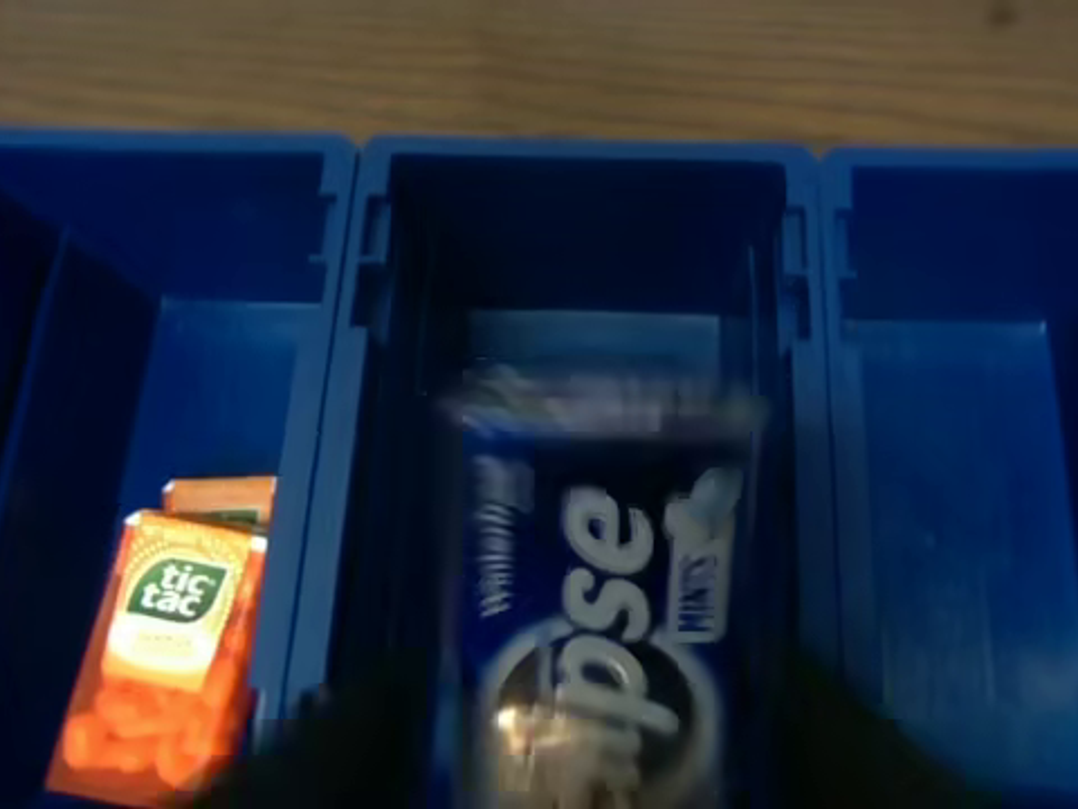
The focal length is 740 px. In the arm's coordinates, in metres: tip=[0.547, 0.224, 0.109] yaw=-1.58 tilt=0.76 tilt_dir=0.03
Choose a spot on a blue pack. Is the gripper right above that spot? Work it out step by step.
Blue pack: pixel (596, 607)
Going straight down, the gripper lands at: (604, 637)
Offset right in the picture ≈ 0.000 m
Offset up in the picture ≈ 0.004 m
Picture right, in the arm's axes = (cos(yaw), sin(yaw)) = (cos(-1.58), sin(-1.58)) = (-0.009, -1.000)
Picture up, in the arm's axes = (-sin(yaw), cos(yaw)) = (1.000, -0.009)
Move = offset right × picture right + offset up × picture up = 0.000 × (-0.009, -1.000) + 0.004 × (1.000, -0.009) = (0.004, 0.000) m
Target = tip + move = (0.547, 0.224) + (0.004, 0.000) = (0.551, 0.224) m
Distance to move = √(0.004² + 0.000²) = 0.004 m
Lined up (within 0.02 m)? 0.004 < 0.02, so yes
